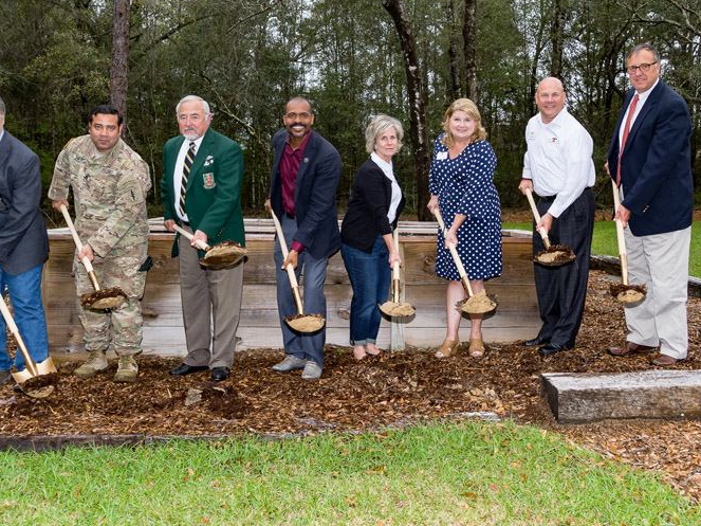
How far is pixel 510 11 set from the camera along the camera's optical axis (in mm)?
26417

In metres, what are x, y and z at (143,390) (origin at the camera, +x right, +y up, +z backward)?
(-1.44, -0.88, -4.20)

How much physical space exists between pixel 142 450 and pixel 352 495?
1217 millimetres

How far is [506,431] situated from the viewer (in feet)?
11.1

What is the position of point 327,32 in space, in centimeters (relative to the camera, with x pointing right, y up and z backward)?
(-102, 1008, -2577)

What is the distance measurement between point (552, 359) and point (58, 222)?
19026 mm

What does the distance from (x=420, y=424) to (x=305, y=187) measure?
1.85 m

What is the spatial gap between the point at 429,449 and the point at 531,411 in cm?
84

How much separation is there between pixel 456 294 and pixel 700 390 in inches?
71.2

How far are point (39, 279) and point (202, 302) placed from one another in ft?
3.78

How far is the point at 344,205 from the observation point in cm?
2672

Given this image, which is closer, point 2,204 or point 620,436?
point 620,436

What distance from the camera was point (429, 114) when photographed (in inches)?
1000

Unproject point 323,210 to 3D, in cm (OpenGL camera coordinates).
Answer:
(-20, 38, -425)

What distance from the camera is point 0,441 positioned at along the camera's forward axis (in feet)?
10.9

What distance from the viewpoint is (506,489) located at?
109 inches

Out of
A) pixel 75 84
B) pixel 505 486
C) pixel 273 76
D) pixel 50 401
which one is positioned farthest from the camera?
pixel 273 76

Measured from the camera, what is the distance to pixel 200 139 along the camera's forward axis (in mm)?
4335

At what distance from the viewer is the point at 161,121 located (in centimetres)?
2387

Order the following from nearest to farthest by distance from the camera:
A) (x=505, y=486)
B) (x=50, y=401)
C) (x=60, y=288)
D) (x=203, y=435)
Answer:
(x=505, y=486)
(x=203, y=435)
(x=50, y=401)
(x=60, y=288)

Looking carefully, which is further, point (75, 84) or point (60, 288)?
point (75, 84)

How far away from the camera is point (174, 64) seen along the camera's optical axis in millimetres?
21967

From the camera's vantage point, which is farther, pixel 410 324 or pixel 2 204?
pixel 410 324
